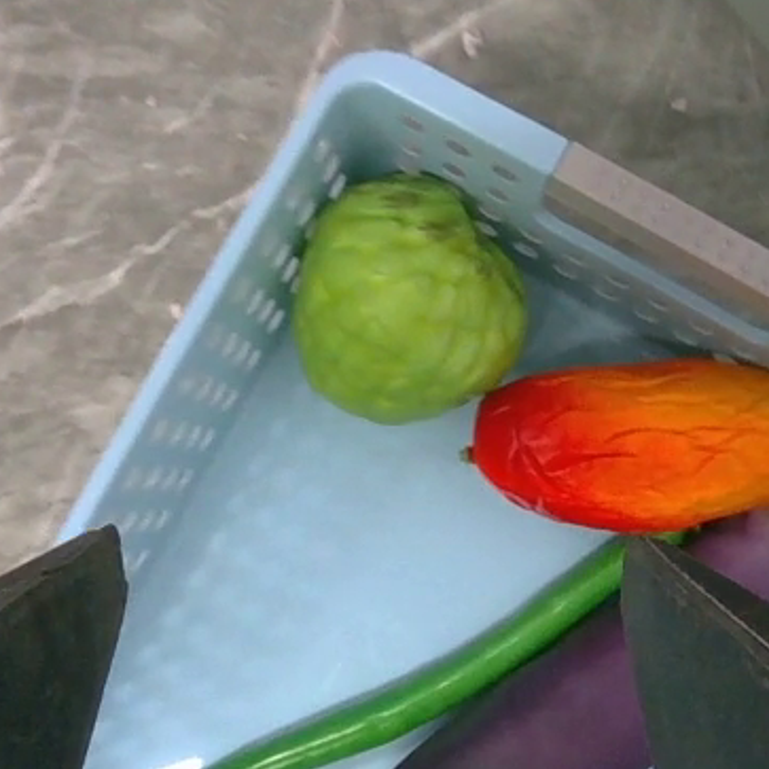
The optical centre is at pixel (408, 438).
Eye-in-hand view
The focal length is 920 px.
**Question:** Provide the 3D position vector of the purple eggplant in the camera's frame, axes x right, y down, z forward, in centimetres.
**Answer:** (3.5, 9.7, 27.3)

